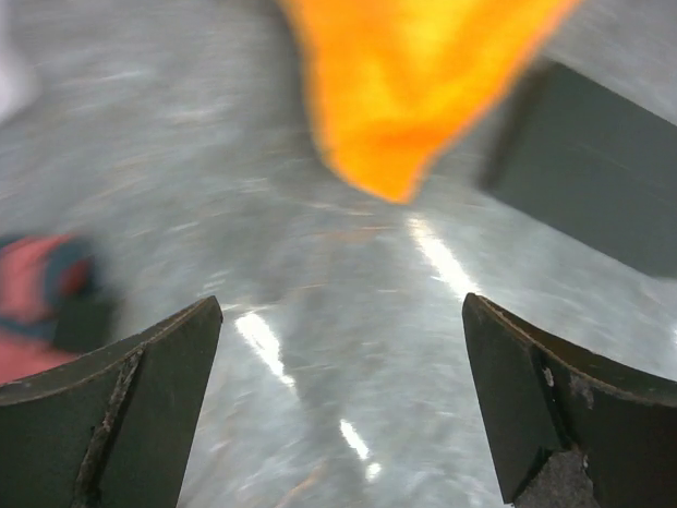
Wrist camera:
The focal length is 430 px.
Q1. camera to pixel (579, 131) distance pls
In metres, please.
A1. 0.293 metres

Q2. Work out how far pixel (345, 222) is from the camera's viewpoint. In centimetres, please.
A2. 30.6 centimetres

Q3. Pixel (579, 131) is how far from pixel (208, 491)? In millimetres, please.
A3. 365 millimetres

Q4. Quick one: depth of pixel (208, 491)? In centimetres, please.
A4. 30.4 centimetres

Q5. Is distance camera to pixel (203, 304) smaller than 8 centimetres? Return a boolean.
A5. false

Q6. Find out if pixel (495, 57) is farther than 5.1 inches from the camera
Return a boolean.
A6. true

